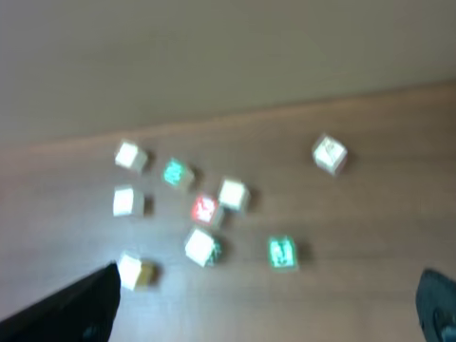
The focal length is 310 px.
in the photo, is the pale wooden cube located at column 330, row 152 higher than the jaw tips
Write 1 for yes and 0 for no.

1.

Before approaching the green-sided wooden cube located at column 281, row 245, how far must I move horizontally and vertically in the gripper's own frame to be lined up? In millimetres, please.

Right 14 mm / down 163 mm.

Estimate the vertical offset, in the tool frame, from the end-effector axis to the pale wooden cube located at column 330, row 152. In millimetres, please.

Down 74 mm.

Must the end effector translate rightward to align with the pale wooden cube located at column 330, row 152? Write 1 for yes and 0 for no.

1

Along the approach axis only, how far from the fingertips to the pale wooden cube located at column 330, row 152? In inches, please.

~11.9 in.

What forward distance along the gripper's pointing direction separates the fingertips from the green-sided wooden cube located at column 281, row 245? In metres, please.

~0.225 m.

